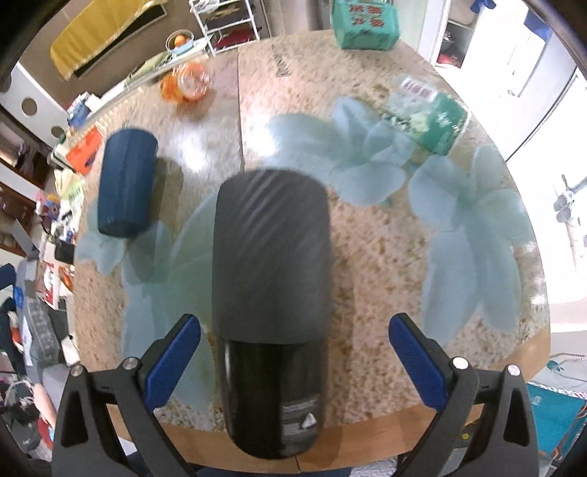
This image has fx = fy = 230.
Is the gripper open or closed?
It is open.
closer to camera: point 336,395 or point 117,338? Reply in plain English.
Point 336,395 is nearer the lens.
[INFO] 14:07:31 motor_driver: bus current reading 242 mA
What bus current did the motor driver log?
The motor driver logged a bus current of 242 mA.
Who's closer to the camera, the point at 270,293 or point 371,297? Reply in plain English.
The point at 270,293, I think.
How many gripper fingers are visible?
Two.
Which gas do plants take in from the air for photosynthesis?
Carbon dioxide.
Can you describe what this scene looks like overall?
A speckled table with a pale blue-green flower pattern is seen from above, with a tall black and dark grey object standing between two gripper fingers. A dark blue cup-like object, an orange item and teal or green boxes are also on the table. The surrounding room looks cluttered, with various items on the left side.
